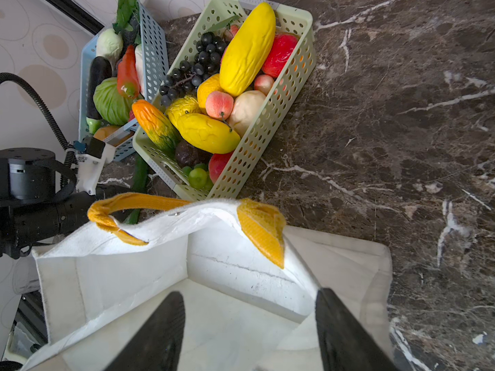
Measured against the claw, the grocery bag at 120,280 lies left.
Projected onto the approach axis, the distance from the fingertips to the grocery bag at 120,280 comes to 129 millimeters.
